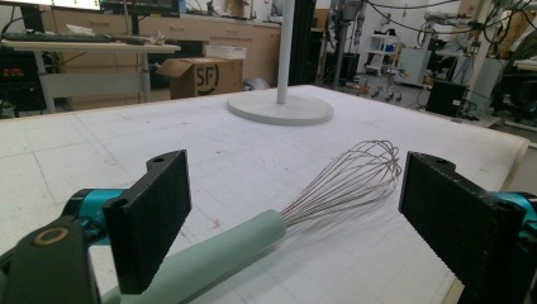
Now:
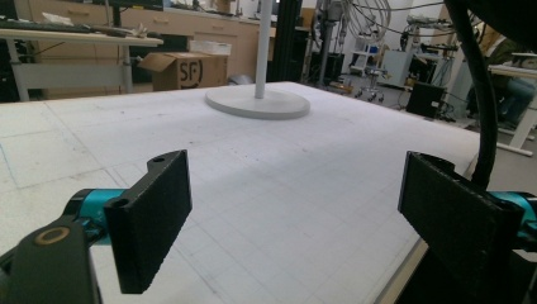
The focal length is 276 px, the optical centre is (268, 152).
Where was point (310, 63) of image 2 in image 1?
[325, 64]
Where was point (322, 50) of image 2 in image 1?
[337, 50]
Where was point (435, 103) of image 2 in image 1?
[456, 101]
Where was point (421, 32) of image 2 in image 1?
[438, 29]
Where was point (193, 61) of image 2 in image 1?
[209, 66]
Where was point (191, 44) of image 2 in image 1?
[207, 50]
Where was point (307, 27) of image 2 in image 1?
[321, 28]
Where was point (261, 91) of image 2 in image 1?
[283, 97]
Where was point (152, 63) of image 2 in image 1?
[170, 70]
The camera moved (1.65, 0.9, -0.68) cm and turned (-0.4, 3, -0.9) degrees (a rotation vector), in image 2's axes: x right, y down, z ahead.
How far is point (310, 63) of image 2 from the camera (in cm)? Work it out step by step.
Same point in image 1: (325, 64)
Lens distortion: small
Without the rotation = (325, 64) rotated by (0.4, -3, 0.9) degrees = (312, 64)
Parallax in x = 312 - 310 = 2 px, too small to triangulate
Depth ~ 374.0 cm
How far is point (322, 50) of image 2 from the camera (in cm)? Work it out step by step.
Same point in image 1: (337, 50)
Lens distortion: small
Without the rotation = (337, 50) rotated by (0.4, -3, 0.9) degrees = (324, 50)
Parallax in x = 324 - 322 = 2 px, too small to triangulate
Depth ~ 363.5 cm
